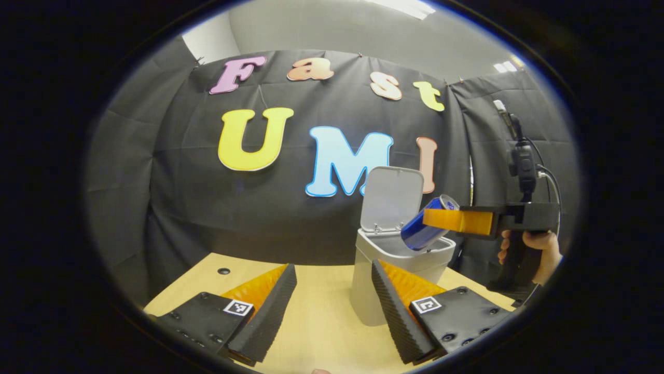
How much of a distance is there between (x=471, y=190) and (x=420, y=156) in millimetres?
505

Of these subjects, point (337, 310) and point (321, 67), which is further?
point (321, 67)

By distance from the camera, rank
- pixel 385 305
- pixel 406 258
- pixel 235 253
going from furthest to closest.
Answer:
pixel 235 253 > pixel 406 258 > pixel 385 305

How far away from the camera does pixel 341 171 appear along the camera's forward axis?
0.72 m

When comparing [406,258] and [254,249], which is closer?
[406,258]

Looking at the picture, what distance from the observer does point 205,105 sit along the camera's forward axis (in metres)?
0.59

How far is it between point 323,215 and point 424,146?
0.69m

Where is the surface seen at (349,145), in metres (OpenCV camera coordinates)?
(0.093, -0.240, 0.740)

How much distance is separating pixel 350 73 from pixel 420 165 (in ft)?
2.41

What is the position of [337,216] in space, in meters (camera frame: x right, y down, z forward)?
(0.034, 0.130, 0.735)

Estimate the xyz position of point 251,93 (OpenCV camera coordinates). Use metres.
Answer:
(-0.405, -0.573, 0.652)

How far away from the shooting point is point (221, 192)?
0.66 m

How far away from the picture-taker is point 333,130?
71.1 centimetres

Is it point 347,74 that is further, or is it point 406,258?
point 347,74

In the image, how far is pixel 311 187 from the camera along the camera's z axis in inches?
27.55

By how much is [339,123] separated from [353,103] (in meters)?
0.17

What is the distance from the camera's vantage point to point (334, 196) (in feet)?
2.40

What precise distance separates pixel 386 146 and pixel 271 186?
0.58 meters

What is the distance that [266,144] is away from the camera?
0.69 m

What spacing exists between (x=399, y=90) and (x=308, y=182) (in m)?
0.85

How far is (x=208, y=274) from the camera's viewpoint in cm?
46.5

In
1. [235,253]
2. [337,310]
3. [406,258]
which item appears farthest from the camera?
[235,253]

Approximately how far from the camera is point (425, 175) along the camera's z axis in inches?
31.17
